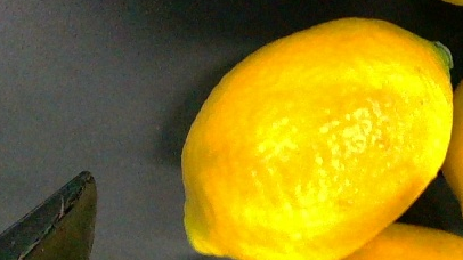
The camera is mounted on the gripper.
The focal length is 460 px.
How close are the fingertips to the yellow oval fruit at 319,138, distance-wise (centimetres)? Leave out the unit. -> 1.5
